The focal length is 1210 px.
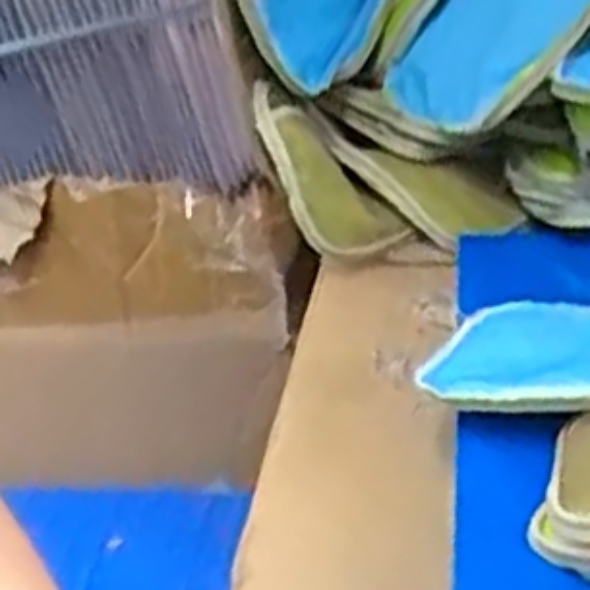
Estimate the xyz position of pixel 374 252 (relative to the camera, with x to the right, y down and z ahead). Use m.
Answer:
(0.052, -0.028, 0.807)

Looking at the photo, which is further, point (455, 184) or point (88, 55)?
point (88, 55)

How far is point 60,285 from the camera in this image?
1.085 m

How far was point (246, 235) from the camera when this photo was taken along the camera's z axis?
1045mm

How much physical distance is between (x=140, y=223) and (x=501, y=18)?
36.3 cm

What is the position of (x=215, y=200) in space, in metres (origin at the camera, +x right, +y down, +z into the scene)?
(-0.068, -0.080, 1.044)

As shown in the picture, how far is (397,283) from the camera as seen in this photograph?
769 millimetres

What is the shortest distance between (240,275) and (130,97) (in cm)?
17.4

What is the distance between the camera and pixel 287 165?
78.2cm

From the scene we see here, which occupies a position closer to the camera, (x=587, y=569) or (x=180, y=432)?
(x=587, y=569)

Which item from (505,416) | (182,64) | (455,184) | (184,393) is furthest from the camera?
(184,393)

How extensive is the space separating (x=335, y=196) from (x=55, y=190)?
337 mm

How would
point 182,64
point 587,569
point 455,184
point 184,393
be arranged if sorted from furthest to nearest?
point 184,393 → point 182,64 → point 455,184 → point 587,569

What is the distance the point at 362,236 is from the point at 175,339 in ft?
1.049

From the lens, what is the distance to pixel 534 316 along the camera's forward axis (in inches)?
25.96

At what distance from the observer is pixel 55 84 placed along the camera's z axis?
1.025m

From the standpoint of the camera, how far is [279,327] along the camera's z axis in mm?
1065

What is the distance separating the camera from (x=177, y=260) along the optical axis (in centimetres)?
105.6

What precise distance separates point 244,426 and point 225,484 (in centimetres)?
5.8

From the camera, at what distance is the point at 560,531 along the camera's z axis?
48.5 centimetres

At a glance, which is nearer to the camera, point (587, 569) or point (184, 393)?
point (587, 569)

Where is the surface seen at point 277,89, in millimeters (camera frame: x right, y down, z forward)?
(-12, -132, 803)

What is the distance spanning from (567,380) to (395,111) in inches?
12.45
